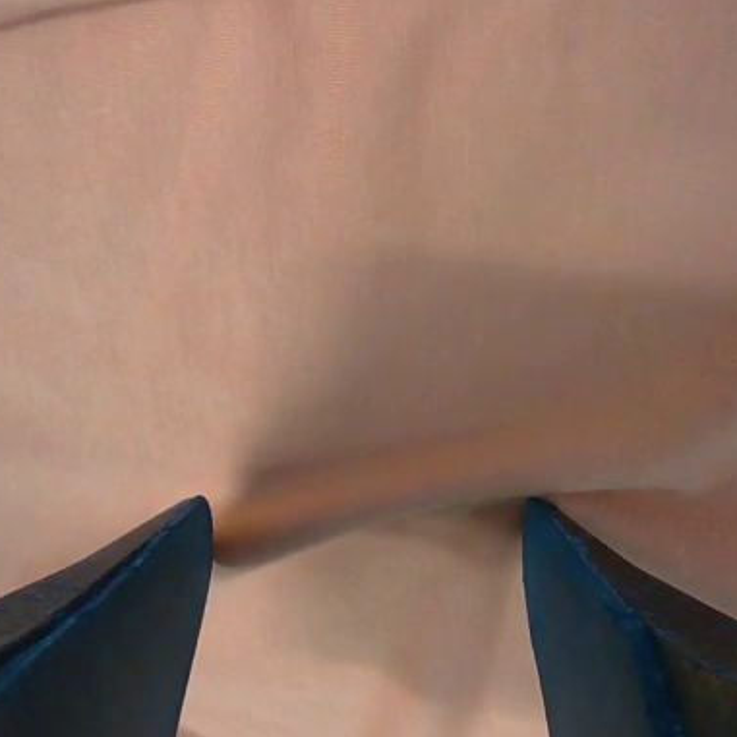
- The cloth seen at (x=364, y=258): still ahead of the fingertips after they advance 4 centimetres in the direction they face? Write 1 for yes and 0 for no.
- 0
